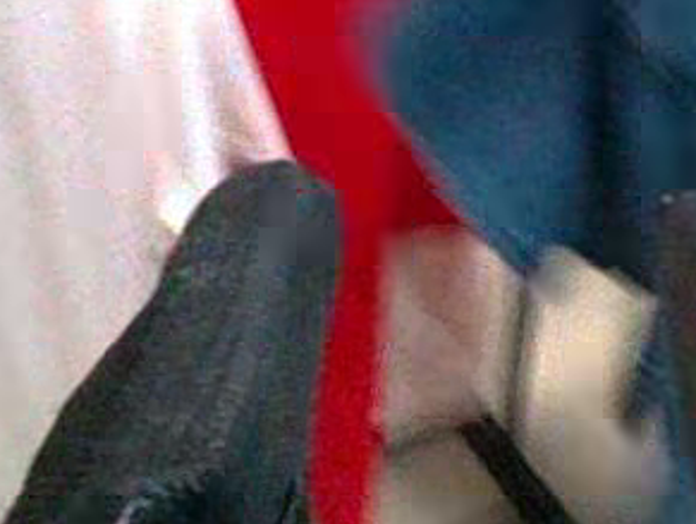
<question>Find the real distance, not the image one, between the spot at pixel (x=56, y=185) and the spot at pixel (x=307, y=400). A rough figure will do. Reply in plain English.</question>
<answer>Around 50 cm.</answer>
<question>Depth reading at the spot at pixel (x=56, y=185)? A rough figure will do. Reply in plain English.</question>
<answer>It's roughly 55 cm from the lens.</answer>
<question>Distance from the spot at pixel (x=142, y=190) to the spot at pixel (x=27, y=20)? A rough figure will do. Reply in plain English.</question>
<answer>roughly 11 cm</answer>
<question>How far does the spot at pixel (x=27, y=20) lie from the point of view of this shot? A rough figure will do. Reply in plain English.</question>
<answer>Maybe 49 cm.</answer>
<question>How far is the spot at pixel (x=204, y=400) from where the picture was taken? A rough figure will do. Reply in plain English.</question>
<answer>Somewhere near 7 cm.</answer>
